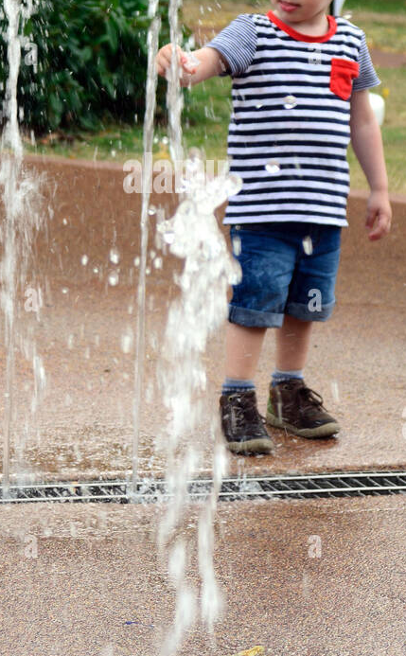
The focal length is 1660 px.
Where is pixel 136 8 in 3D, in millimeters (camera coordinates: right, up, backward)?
(-441, 2123, -10952)

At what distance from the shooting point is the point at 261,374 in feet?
17.4

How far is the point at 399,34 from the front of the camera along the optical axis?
2073 centimetres

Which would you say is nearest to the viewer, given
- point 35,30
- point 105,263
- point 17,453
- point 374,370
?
point 17,453

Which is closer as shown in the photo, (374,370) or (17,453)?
(17,453)

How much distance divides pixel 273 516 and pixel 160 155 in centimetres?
619

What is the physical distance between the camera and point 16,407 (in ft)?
15.8

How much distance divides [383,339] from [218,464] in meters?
1.59

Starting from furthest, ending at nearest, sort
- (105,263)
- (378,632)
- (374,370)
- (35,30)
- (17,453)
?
(35,30), (105,263), (374,370), (17,453), (378,632)

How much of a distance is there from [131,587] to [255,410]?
1.09 metres

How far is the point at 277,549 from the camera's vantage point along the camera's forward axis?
12.3 ft

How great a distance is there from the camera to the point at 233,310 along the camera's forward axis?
4481mm

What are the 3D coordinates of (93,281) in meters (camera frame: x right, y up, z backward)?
(-0.42, 0.18, -6.38)

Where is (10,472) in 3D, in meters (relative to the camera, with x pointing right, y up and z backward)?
(-0.48, -0.36, -4.17)

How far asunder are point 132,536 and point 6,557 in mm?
310

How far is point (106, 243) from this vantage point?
6993 millimetres

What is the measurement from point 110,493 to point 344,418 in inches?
40.4

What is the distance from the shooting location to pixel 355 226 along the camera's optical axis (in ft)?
24.8

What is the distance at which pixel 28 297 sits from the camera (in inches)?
240

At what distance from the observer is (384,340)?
227 inches

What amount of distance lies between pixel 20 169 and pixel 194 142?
1.89 meters

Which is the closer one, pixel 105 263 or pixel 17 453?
pixel 17 453

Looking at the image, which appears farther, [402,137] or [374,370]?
[402,137]
